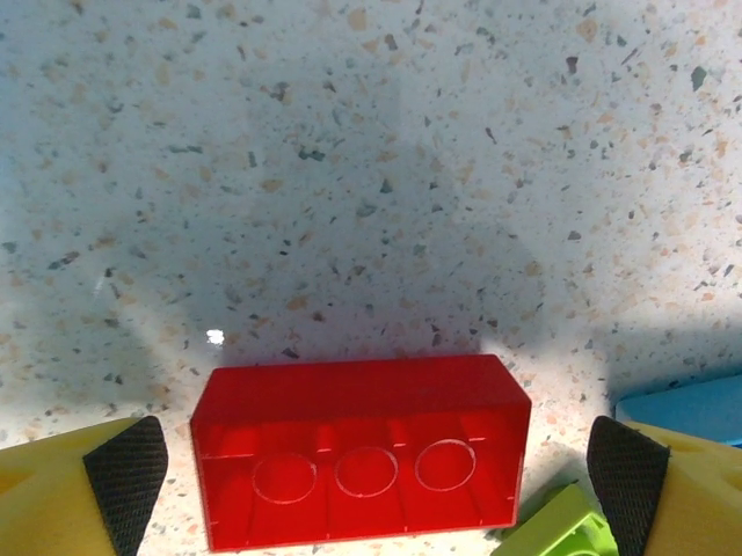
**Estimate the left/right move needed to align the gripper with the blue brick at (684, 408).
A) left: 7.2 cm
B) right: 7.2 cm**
B

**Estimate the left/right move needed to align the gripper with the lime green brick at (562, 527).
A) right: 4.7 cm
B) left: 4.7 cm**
A

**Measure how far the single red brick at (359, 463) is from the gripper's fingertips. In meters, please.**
0.007 m

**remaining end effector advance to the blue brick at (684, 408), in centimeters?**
1.4 cm

